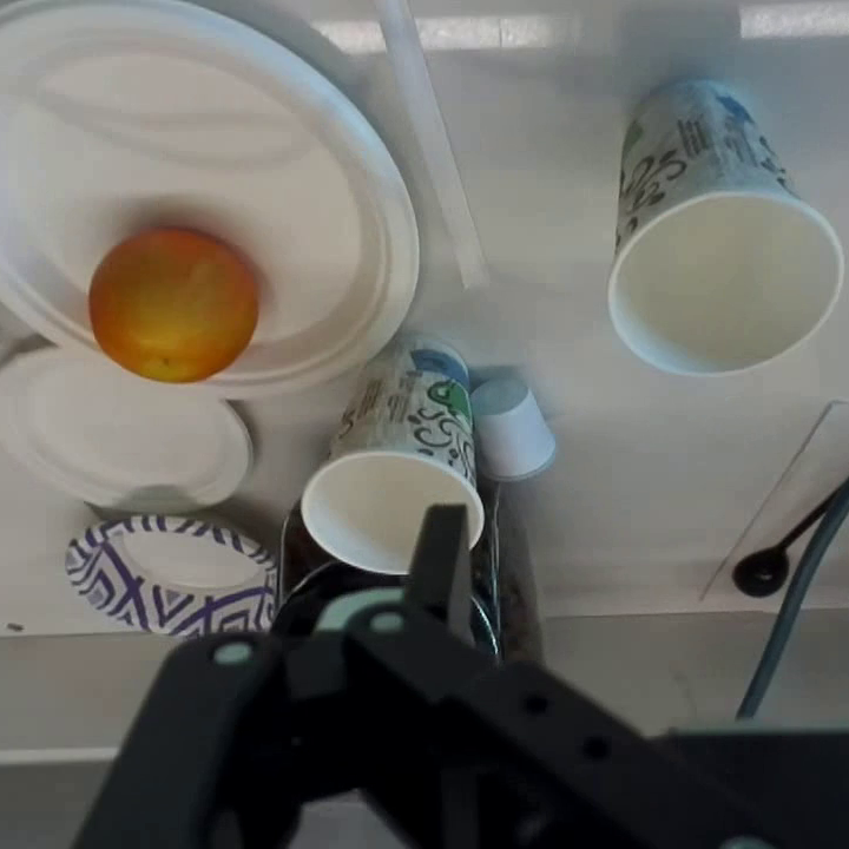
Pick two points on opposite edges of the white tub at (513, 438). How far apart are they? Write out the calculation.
Real span ≈ 6.5 cm
Edges: (507, 376), (521, 480)
Span in pixels = √((521 − 507)² + (480 − 376)²) = 105 px
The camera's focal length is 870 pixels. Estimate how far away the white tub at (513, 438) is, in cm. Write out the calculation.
Distance = focal length × real span / span in pixels = 870 × 6.5 / 105 = 53.9 cm
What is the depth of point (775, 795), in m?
0.084
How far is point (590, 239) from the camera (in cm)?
44.2
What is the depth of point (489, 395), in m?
0.508
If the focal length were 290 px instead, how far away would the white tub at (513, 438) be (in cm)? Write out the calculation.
Distance = focal length × real span / span in pixels = 290 × 6.5 / 105 = 18.0 cm
